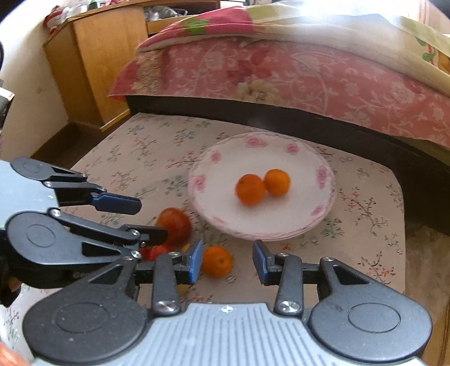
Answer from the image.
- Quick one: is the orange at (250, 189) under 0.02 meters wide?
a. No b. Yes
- a
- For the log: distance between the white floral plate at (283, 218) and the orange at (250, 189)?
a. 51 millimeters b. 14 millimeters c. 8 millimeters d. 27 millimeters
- a
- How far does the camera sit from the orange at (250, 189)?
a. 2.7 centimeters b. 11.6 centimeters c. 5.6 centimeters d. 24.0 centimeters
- d
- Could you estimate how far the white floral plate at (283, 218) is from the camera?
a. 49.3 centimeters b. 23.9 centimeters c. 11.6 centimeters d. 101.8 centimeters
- b
